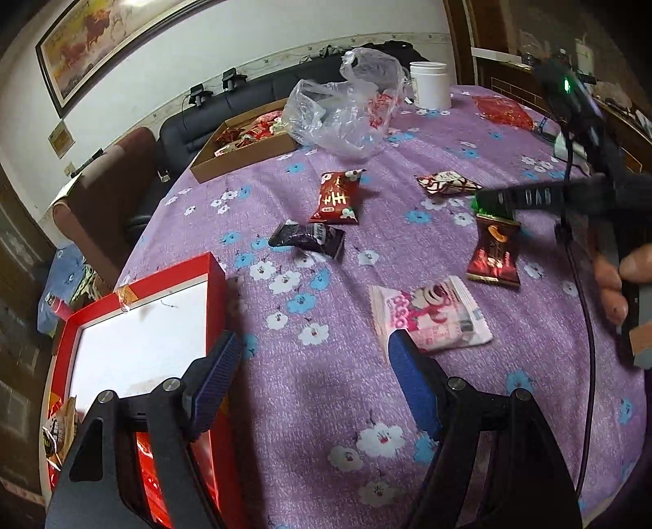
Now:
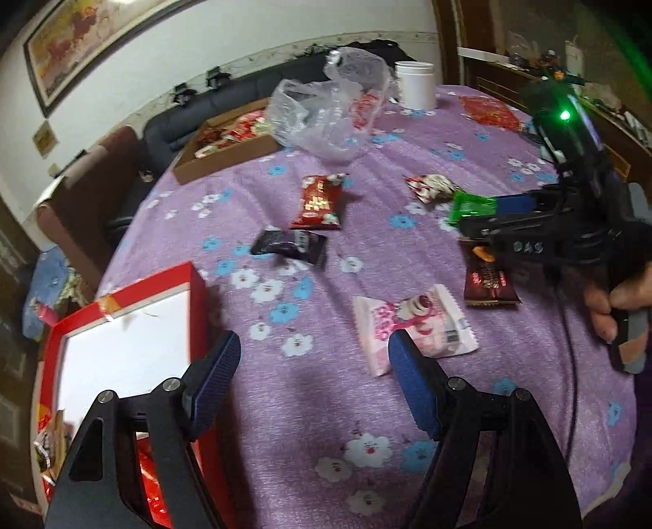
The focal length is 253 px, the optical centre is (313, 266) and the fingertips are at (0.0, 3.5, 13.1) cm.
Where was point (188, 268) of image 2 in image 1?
[206, 261]
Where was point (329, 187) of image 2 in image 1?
[346, 182]
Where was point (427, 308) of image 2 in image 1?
[442, 297]
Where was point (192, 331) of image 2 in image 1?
[209, 321]
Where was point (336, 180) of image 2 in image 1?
[353, 176]
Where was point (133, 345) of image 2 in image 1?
[149, 336]
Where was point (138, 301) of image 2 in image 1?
[156, 292]
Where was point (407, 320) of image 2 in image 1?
[422, 308]
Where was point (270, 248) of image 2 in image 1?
[289, 240]
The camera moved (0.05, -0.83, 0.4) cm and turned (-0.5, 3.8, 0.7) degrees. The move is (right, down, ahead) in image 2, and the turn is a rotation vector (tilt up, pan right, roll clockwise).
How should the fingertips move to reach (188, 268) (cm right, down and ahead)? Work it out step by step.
Same point in image 1: (206, 261)
Lens distortion: small
Without the rotation = (206, 261) rotated by (0.5, -3.8, -0.7) degrees = (186, 260)
Disparity in y = 260 − 268 = -8 px, too small to triangulate
Depth by eye ≈ 19.9 cm
Right of the camera ≈ -10.8 cm
Down from the camera ≈ 0.2 cm
Offset = (right, down, depth) − fingertips = (-10.8, 0.2, 19.9) − (0.0, 3.5, 13.1) = (-10.8, -3.3, 6.8) cm
Would closing now pinch that exact spot? no
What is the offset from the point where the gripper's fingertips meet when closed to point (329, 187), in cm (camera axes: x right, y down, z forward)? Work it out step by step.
Same point in image 1: (346, 182)
Lens distortion: small
Without the rotation = (346, 182) rotated by (0.5, -3.8, -0.7) degrees = (328, 180)
Disparity in y = 180 − 187 = -7 px, too small to triangulate
Depth by eye ≈ 23.3 cm
Right of the camera ≈ 1.5 cm
Down from the camera ≈ -7.6 cm
Offset = (right, down, depth) − fingertips = (1.5, -7.6, 23.3) − (0.0, 3.5, 13.1) = (1.5, -11.1, 10.2) cm
Would closing now pinch that exact spot? no
